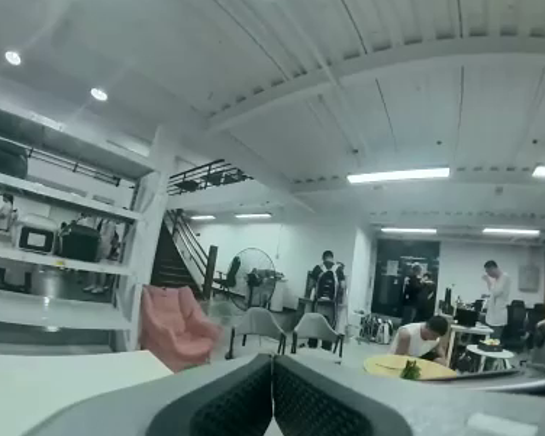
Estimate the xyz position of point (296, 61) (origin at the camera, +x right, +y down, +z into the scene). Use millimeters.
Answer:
(210, -1404, 1780)

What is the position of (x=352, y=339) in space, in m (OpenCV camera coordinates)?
(1.728, 2.555, 4.064)

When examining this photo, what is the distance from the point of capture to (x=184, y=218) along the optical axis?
260.37 inches

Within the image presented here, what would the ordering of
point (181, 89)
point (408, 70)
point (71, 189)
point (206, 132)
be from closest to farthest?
point (408, 70) → point (181, 89) → point (206, 132) → point (71, 189)

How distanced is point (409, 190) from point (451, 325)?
93.63 inches

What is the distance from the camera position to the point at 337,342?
6.704ft

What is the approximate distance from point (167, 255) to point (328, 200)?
4.110 meters

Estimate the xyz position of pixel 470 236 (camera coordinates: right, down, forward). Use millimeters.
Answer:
(4802, 321, 4277)

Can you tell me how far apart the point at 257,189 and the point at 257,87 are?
299.3 centimetres

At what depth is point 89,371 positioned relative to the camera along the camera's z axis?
0.480 meters

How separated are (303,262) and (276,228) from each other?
3.667 feet

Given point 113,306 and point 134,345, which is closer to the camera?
point 134,345

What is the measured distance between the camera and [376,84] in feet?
5.980

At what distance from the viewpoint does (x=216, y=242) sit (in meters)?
6.389

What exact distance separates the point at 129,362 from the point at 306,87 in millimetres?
2223

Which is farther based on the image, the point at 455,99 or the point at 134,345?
the point at 455,99

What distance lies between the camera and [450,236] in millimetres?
4538

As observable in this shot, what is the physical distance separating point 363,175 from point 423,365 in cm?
221.3

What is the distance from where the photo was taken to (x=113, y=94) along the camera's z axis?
189.1 centimetres

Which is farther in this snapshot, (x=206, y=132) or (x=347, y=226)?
(x=347, y=226)

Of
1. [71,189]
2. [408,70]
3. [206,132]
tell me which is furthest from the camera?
[71,189]

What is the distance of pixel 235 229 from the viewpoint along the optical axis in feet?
20.226

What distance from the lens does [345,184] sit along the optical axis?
377.0 centimetres
